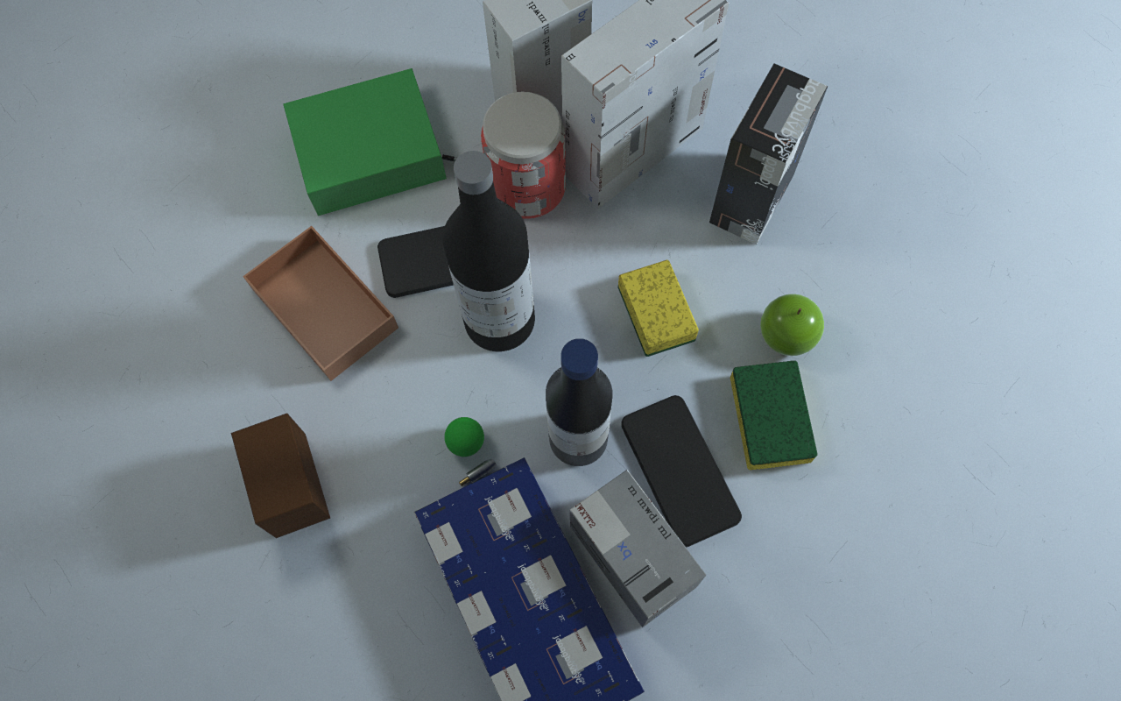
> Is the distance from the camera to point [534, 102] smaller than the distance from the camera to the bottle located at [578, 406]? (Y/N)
N
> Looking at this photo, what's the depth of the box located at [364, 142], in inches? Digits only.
42.8
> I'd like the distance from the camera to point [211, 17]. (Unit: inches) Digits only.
47.8
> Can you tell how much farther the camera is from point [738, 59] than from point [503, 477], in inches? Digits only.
9.2
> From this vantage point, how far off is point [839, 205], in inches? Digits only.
43.6
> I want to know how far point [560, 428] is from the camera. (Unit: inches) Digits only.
35.4
